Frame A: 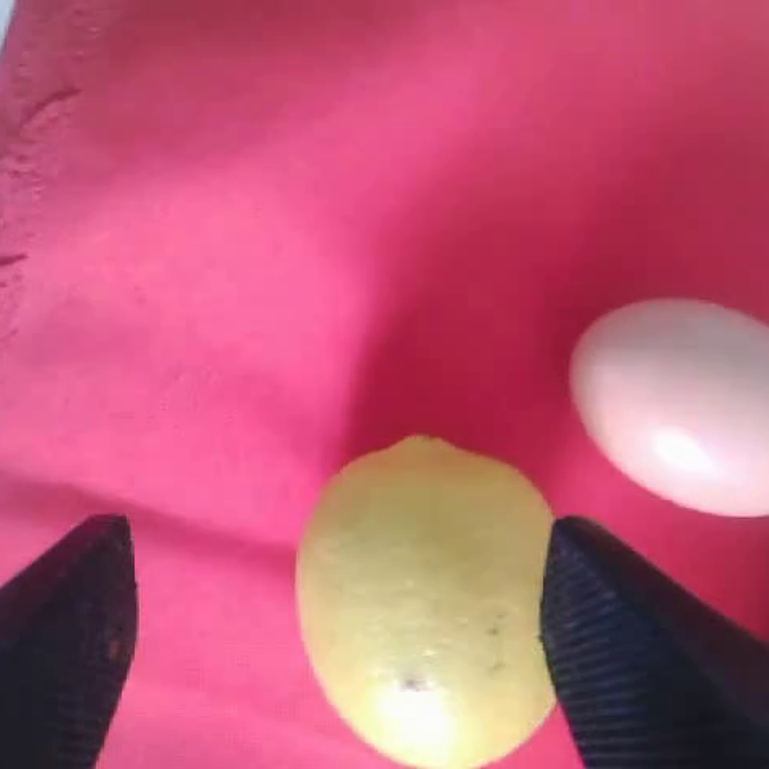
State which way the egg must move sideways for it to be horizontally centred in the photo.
left

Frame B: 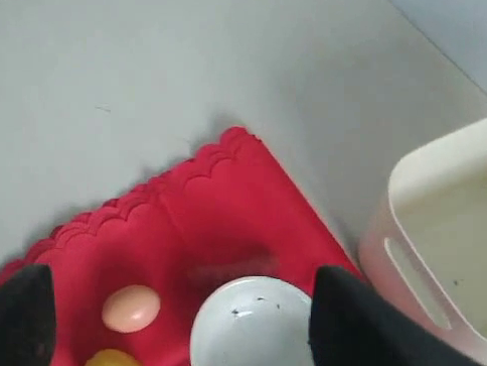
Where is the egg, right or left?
left

